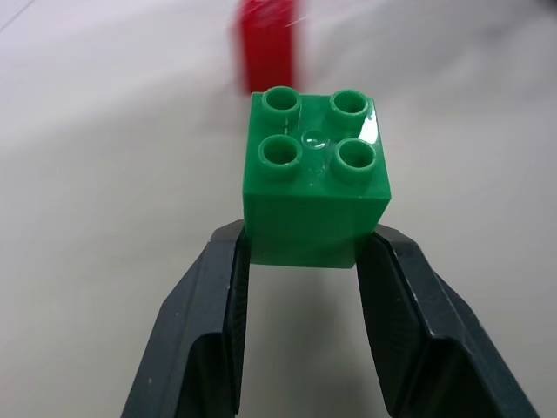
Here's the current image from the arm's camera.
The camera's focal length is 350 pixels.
In this picture, how far from the camera is the green cube? Reply in plain English.

The green cube appears at a camera distance of 7.8 centimetres.

